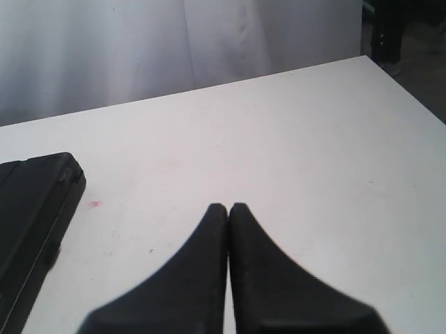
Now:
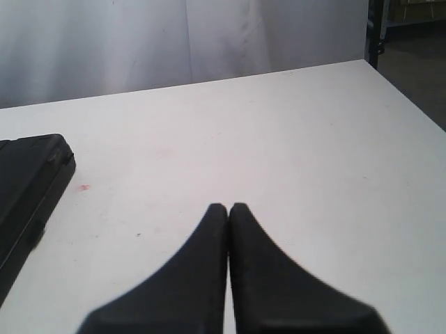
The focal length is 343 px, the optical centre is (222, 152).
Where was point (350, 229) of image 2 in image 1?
[358, 236]
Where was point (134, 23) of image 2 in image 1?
[134, 32]
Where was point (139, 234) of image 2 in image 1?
[151, 250]
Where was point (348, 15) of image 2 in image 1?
[347, 10]
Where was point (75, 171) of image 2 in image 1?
[85, 188]
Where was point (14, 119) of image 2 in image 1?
[23, 136]
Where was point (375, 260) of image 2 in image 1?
[383, 268]
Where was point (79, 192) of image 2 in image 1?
[91, 209]
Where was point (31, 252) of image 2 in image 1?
[48, 272]
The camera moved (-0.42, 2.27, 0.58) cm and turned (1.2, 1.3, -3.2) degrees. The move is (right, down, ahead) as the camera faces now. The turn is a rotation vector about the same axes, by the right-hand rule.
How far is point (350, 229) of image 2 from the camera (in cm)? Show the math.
In image 1: (358, 236)
Lens distortion: small
With the camera's turn undone = (358, 236) rotated by (-1.2, -1.3, 3.2) degrees = (345, 250)
Shift in y = 250 − 229 = 21 px
Pixels from centre = 250 − 152 = 98 px
Depth = (focal length × move down − pixels from centre × move ahead) ÷ shift = (343 × 2.27 − 98 × 0.58) ÷ 21 = (778.61 − 56.84) ÷ 21 = 721.77 ÷ 21 = 34.4 cm
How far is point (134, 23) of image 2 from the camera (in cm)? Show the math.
In image 1: (134, 32)
Lens distortion: small
With the camera's turn undone = (134, 32) rotated by (-1.2, -1.3, 3.2) degrees = (133, 34)
Shift in y = 34 − 23 = 11 px
Pixels from centre = 34 − 152 = -118 px
Depth = (focal length × move down − pixels from centre × move ahead) ÷ shift = (343 × 2.27 − (-118) × 0.58) ÷ 11 = (778.61 − (-68.44)) ÷ 11 = 847.05 ÷ 11 = 77.0 cm
